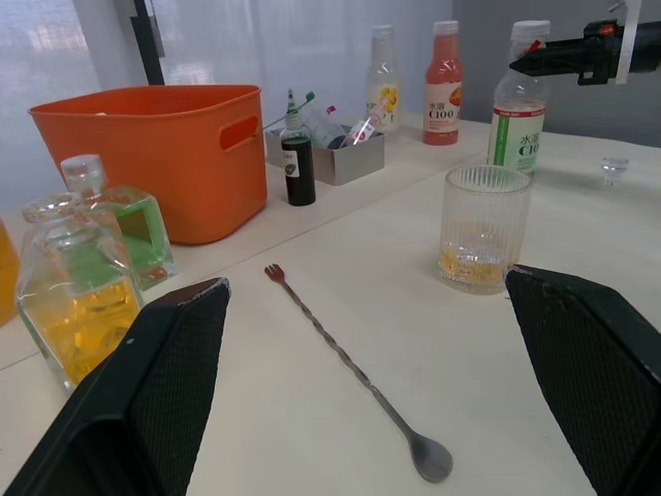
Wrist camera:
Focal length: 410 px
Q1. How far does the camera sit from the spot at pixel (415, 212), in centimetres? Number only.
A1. 49.5

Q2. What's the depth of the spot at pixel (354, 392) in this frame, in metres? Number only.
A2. 0.265

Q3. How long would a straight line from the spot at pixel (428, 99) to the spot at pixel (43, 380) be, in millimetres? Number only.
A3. 657

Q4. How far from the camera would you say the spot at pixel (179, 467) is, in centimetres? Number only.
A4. 6.9

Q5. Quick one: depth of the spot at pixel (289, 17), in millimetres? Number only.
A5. 930

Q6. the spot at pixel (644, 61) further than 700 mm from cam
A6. No.

